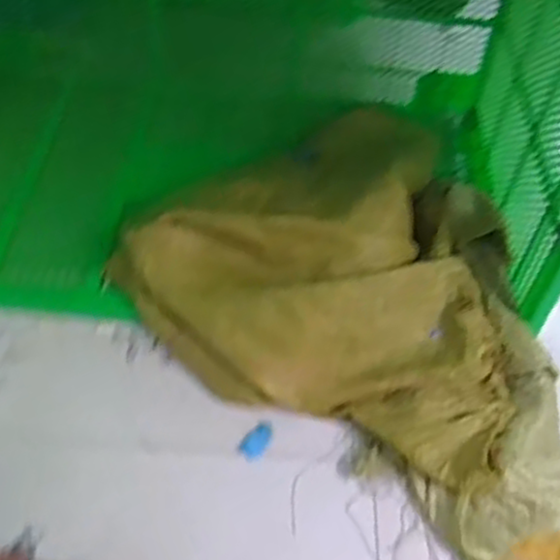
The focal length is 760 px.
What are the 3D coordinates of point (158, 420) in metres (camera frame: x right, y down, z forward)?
(-0.168, 0.191, 1.081)

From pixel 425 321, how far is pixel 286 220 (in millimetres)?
243

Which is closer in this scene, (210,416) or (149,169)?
(210,416)

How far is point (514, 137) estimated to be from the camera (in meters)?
1.195

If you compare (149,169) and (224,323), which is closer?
(224,323)

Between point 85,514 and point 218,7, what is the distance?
3.155 feet

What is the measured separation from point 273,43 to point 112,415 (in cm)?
80.6

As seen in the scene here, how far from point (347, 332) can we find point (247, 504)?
25.9 centimetres

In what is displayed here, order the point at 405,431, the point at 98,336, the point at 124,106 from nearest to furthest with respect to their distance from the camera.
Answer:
the point at 405,431, the point at 98,336, the point at 124,106

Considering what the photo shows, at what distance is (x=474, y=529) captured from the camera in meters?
0.984

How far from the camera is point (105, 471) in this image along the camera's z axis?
1.051 metres

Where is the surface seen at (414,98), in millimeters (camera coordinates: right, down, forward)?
(263, -355, 1452)

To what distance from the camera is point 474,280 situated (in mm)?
1095

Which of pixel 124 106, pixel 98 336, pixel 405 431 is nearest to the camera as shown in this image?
pixel 405 431

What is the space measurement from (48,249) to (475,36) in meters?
0.843

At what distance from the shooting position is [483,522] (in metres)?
1.015

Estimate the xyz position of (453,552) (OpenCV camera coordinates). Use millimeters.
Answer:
(218, 338, 993)

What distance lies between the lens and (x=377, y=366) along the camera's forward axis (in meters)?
1.072

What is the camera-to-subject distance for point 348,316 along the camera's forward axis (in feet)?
3.444

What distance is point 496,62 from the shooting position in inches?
51.64

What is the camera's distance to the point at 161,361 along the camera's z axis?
3.673 ft

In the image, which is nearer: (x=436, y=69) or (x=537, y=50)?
(x=537, y=50)

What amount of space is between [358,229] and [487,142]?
1.382 feet
